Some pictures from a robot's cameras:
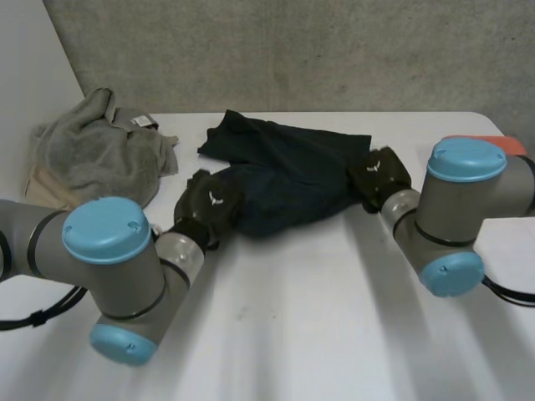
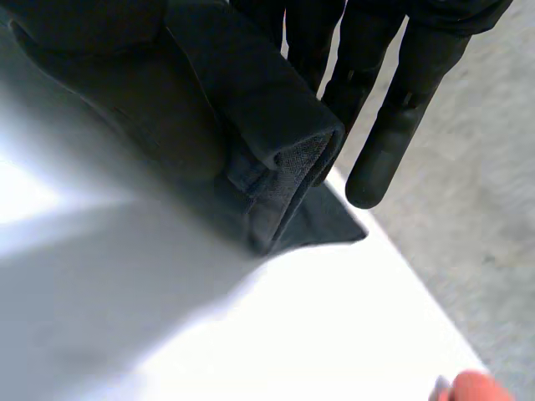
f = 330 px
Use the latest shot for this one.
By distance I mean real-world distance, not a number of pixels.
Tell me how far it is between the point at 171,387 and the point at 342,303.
19 cm
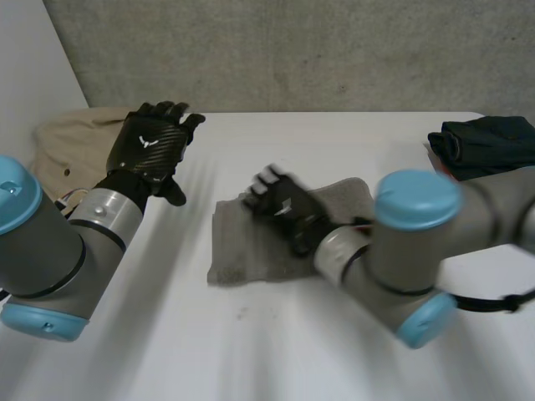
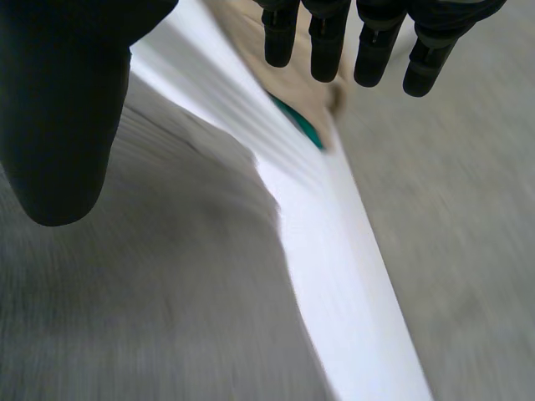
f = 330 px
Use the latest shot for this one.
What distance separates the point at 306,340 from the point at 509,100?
61 cm
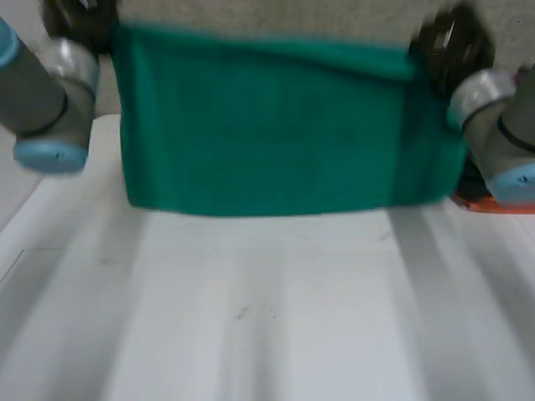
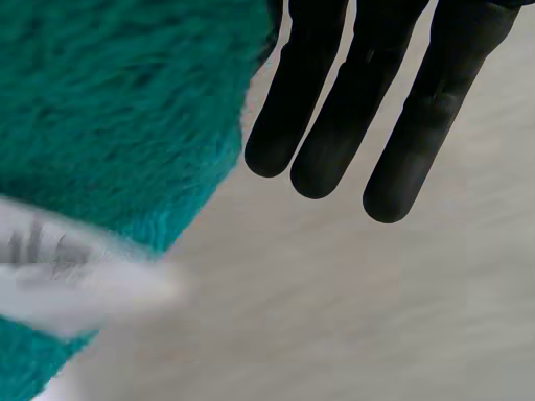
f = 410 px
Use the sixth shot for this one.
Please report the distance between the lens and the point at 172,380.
53 cm
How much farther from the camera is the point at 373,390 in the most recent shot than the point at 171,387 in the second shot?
38 cm
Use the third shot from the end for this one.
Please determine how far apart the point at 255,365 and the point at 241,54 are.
40 cm
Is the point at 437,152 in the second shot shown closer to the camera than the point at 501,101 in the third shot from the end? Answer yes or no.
yes
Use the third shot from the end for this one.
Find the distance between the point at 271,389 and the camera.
22 cm
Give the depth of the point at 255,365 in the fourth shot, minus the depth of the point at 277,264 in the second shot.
-4 cm
